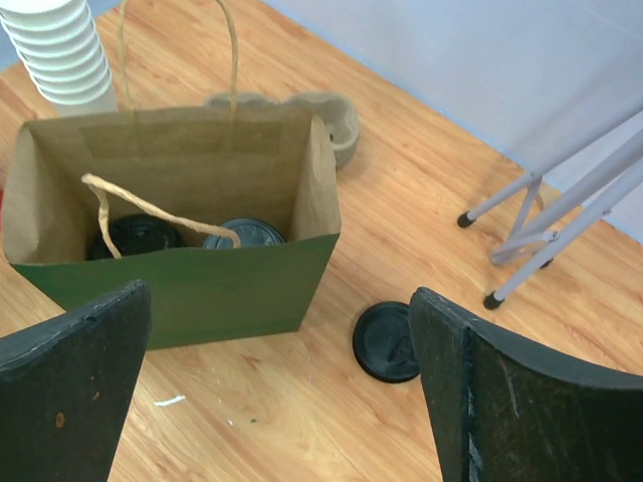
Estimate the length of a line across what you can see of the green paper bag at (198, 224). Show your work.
Physical size ≈ 21.7 cm
Endpoints: (3, 240), (340, 214)
Apparent size = √((340 - 3)² + (240 - 214)²) = 338 px
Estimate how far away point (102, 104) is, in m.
0.544
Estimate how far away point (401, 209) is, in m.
0.623
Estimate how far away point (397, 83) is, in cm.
73.5
